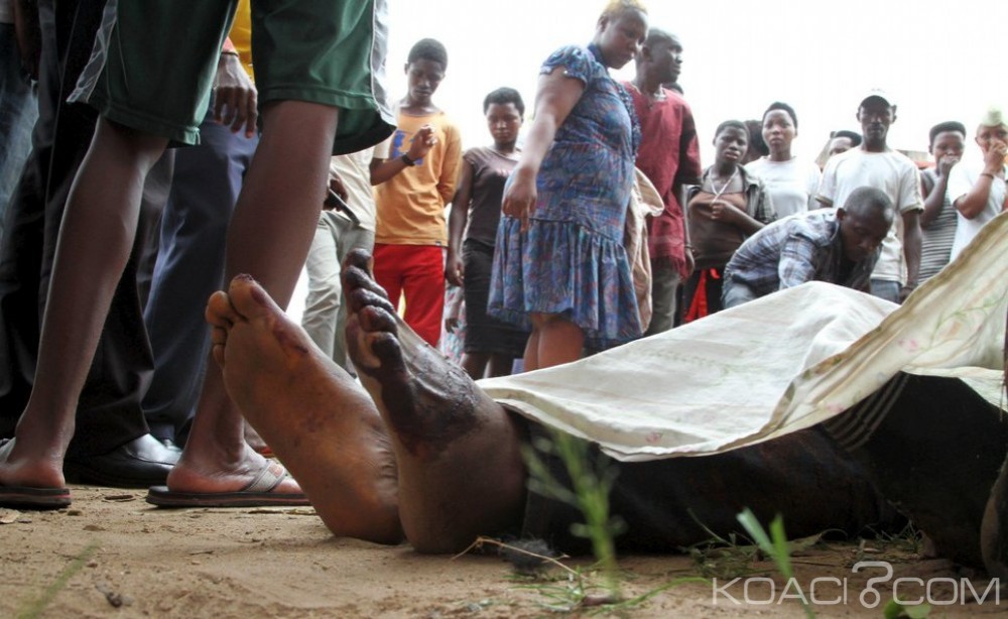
> What is the distance between the camera and the dark trousers at <192, 272>, in feet?
13.4 ft.
